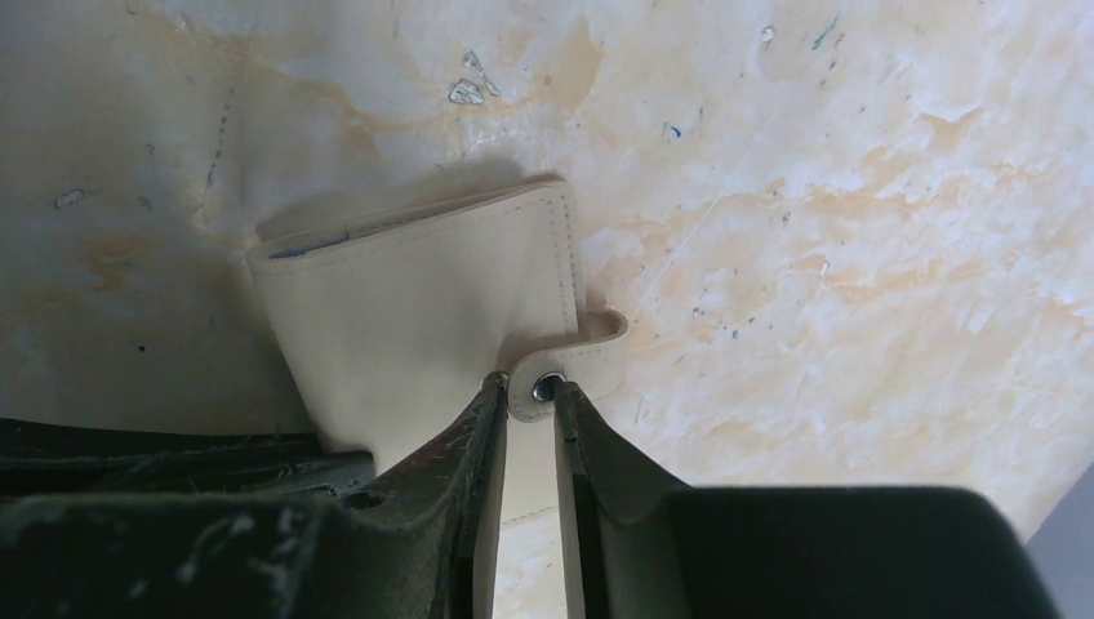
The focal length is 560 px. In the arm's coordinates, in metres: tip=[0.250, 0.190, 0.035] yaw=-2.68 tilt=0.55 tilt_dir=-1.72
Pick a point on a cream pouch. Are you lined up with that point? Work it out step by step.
Cream pouch: pixel (423, 297)
Going straight down, the gripper lands at: (529, 384)
Error right in the image ≈ -0.026 m
Error up in the image ≈ 0.027 m
Image right, in the arm's axes = (cos(yaw), sin(yaw)) = (cos(-2.68), sin(-2.68)) = (-0.895, -0.445)
Image up, in the arm's axes = (-sin(yaw), cos(yaw)) = (0.445, -0.895)
Move = error right × image right + error up × image up = -0.026 × (-0.895, -0.445) + 0.027 × (0.445, -0.895) = (0.035, -0.013) m
Goal = tip + move = (0.250, 0.190) + (0.035, -0.013) = (0.285, 0.177) m
Length of the move = √(0.035² + (-0.013)²) = 0.037 m
Lined up (within 0.02 m)? 0.037 ≥ 0.02, so no
